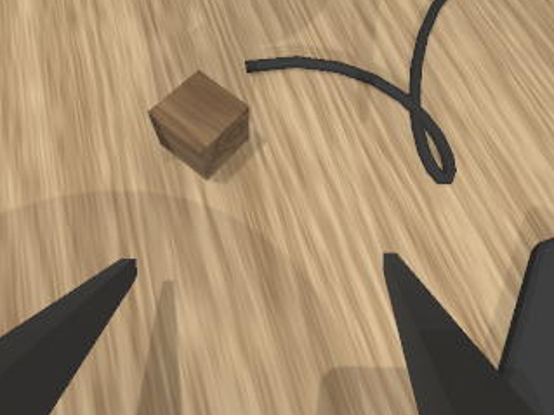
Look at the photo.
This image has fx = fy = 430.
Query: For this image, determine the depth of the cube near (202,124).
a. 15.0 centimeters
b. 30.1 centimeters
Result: a.
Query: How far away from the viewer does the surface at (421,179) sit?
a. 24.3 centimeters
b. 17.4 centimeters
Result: b.
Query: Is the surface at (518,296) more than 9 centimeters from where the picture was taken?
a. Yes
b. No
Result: a.
